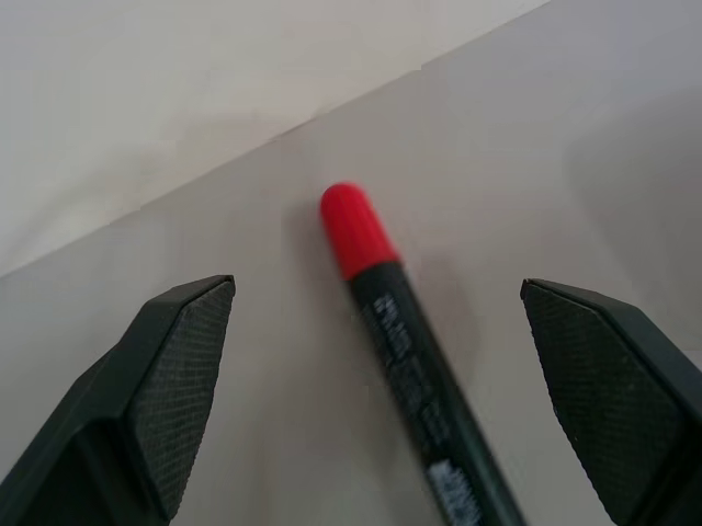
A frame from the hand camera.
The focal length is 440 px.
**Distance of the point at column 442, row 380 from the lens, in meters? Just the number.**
0.114

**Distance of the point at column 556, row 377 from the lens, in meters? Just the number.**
0.086

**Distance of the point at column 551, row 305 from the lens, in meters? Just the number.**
0.089

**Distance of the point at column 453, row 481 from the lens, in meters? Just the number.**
0.104

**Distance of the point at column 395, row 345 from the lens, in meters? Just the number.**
0.119

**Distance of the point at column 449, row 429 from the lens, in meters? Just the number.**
0.108

